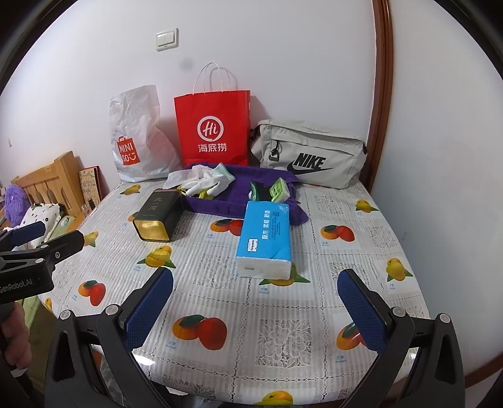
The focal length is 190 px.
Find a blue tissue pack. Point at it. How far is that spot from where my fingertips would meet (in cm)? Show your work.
Where the fingertips would meet: pixel (257, 266), depth ~ 12.9 cm
Blue tissue pack: pixel (266, 235), depth ~ 32.5 cm
Ahead = object depth - fingertip depth = 32.5 - 12.9 = 19.6 cm
Right of the fingertips ~ 1.6 cm
Down from the fingertips ~ 0.1 cm
Distance = sqrt(ahead**2 + right**2 + down**2) = sqrt(19.6**2 + 1.6**2 + 0.1**2) = 19.7 cm
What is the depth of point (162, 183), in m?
0.59
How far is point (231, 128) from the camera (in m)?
0.56
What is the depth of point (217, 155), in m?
0.61
